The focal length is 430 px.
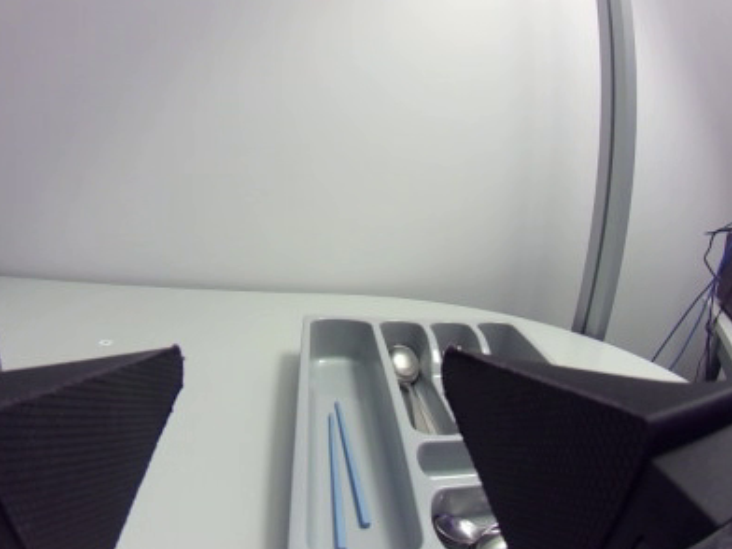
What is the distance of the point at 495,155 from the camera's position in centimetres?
82.3

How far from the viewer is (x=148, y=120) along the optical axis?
2.210 feet

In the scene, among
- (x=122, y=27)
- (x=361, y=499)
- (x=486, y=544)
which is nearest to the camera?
(x=486, y=544)

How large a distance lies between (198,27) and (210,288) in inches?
20.02

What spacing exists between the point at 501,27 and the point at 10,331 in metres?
1.058

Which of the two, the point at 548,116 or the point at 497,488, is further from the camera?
the point at 548,116

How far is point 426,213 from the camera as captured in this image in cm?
82.7

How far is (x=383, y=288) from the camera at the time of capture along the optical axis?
853mm

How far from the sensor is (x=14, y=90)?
0.584 metres

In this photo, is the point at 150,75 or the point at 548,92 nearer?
the point at 150,75

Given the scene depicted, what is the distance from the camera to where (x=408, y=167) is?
79.5 centimetres

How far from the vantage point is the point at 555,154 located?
2.784 feet

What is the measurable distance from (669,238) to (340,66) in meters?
0.979

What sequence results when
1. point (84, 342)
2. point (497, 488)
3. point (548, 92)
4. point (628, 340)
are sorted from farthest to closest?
1. point (628, 340)
2. point (548, 92)
3. point (84, 342)
4. point (497, 488)

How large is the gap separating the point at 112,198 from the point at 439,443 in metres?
0.717

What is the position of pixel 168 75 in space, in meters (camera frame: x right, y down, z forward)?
(-0.356, -0.366, 0.658)

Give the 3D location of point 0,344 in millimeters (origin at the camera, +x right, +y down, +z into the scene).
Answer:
(-497, 108, 421)

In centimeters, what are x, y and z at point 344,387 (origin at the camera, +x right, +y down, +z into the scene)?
(-2.3, 13.0, 47.6)

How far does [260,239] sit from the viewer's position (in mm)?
779

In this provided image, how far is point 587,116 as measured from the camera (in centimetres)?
84.1

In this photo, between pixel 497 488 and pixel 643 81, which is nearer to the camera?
pixel 497 488

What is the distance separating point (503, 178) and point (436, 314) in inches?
12.99

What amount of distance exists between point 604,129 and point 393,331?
0.508 m
